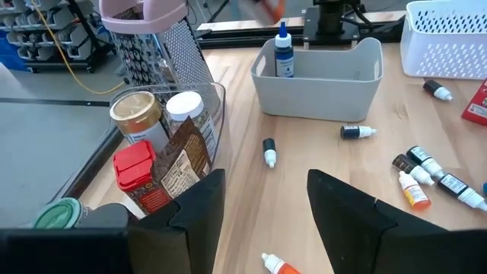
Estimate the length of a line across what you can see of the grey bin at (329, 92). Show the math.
Real span ≈ 17.7 cm
Edge pixels: (253, 80), (380, 79)
Span in the image = √((380 - 253)² + (80 - 79)²) = 127 px
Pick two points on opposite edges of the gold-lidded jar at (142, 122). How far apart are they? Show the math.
Real span ≈ 5.6 cm
Edge pixels: (124, 135), (161, 110)
Span in the image = √((161 - 124)² + (135 - 110)²) = 45 px
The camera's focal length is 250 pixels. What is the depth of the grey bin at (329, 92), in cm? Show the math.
Depth = focal length · real span / span in the image = 250 · 17.7 / 127 = 34.8 cm
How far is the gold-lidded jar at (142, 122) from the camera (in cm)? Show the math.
Depth = focal length · real span / span in the image = 250 · 5.6 / 45 = 31.1 cm
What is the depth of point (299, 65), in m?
0.457
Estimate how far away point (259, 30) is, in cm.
65.8
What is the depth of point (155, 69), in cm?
35.5
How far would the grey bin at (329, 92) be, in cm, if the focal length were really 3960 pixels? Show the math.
Depth = focal length · real span / span in the image = 3960 · 17.7 / 127 = 551.9 cm
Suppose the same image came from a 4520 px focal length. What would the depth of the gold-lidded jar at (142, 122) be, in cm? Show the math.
Depth = focal length · real span / span in the image = 4520 · 5.6 / 45 = 562.5 cm
